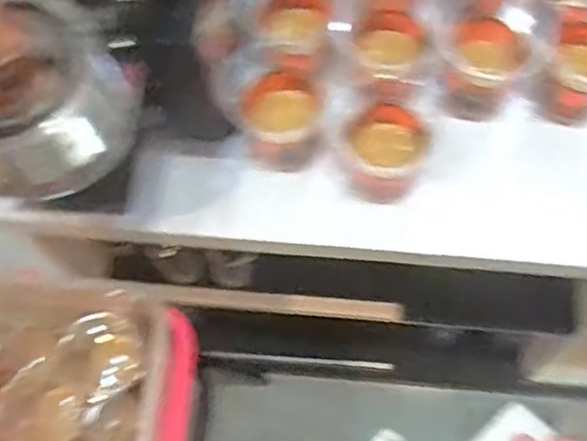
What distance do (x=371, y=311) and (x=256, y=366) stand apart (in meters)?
0.429

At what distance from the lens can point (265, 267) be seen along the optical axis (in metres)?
1.167

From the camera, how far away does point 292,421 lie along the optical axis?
1428 millimetres

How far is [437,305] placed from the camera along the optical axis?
120.5 centimetres

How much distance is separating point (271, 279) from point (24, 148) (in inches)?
26.96

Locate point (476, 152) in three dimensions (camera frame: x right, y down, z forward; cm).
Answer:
(18.7, -6.9, 72.0)

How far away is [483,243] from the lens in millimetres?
739

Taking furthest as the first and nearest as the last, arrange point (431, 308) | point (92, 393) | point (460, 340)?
point (460, 340), point (431, 308), point (92, 393)

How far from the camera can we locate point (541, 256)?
748mm

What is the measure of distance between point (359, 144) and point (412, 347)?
785 mm

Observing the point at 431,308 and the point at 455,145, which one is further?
the point at 431,308

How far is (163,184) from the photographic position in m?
0.684

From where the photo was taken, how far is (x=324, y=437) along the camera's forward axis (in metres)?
1.413

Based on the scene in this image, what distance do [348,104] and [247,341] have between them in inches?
32.55

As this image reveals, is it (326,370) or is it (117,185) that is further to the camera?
(326,370)

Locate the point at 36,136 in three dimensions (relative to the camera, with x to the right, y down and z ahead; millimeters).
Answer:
(-173, -55, 517)

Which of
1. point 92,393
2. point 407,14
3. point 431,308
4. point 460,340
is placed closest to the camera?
point 407,14

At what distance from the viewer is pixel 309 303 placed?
1100 millimetres

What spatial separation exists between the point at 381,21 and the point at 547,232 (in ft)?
0.906

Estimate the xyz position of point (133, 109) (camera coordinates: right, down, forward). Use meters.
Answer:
(-0.116, -0.080, 0.553)

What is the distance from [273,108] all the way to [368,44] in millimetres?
108

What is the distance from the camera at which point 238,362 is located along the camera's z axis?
141.0 cm
